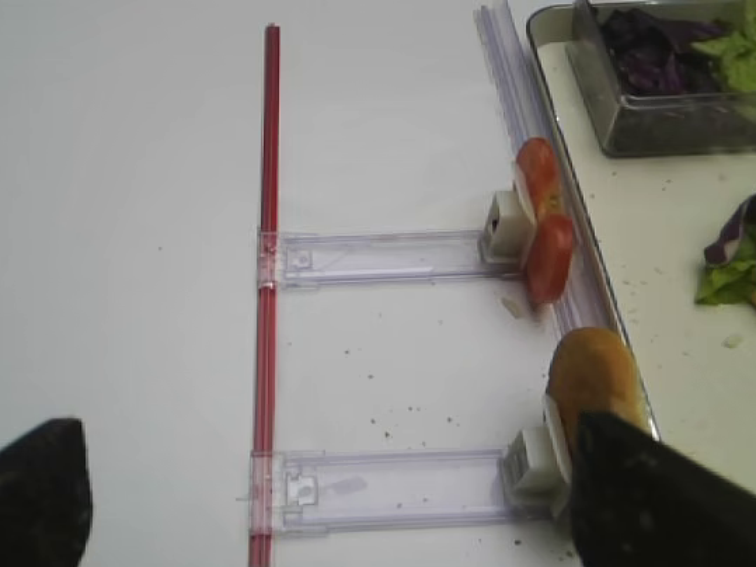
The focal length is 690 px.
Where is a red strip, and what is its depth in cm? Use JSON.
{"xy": [264, 406], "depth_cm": 35.7}
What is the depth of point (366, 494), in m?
0.330
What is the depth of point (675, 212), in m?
0.419
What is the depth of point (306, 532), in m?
0.321
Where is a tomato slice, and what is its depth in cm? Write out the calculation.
Pixel: (547, 263)
Endpoints: (539, 303), (558, 215)
Span in pixels = sqrt((558 - 539)^2 + (303 - 215)^2) = 90 px
Physical span: about 4.7 cm
Depth = focal length * physical span / span in pixels = 690 * 4.7 / 90 = 36.0 cm
